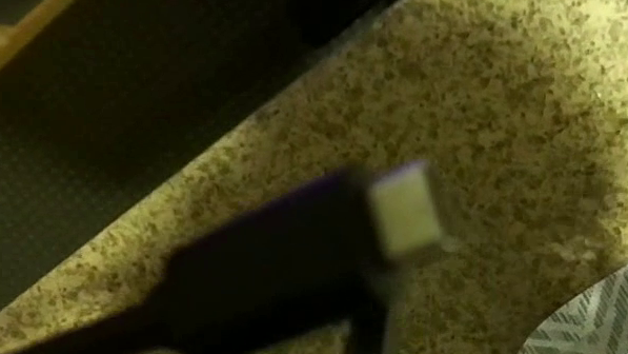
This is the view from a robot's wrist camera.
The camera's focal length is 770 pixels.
Say the depth of the surface at 365,19. Use m.
1.24m

Is the surface at 609,91 in front of the surface at 277,48, as seen from the camera?
yes

Please report the distance between the lens and the surface at 41,43. Use m.
1.44m

